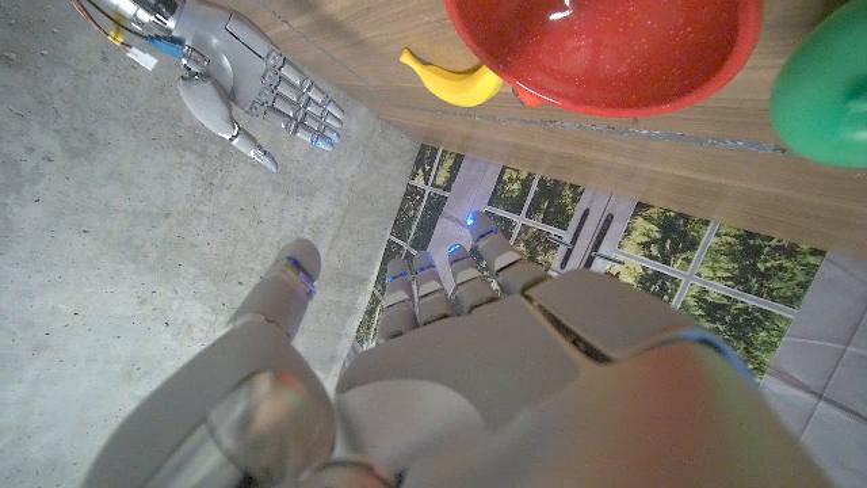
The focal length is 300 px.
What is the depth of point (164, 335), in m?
0.80
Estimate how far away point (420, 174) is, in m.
1.04
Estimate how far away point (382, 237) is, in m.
1.10
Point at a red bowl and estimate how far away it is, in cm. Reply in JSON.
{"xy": [603, 56], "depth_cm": 21.5}
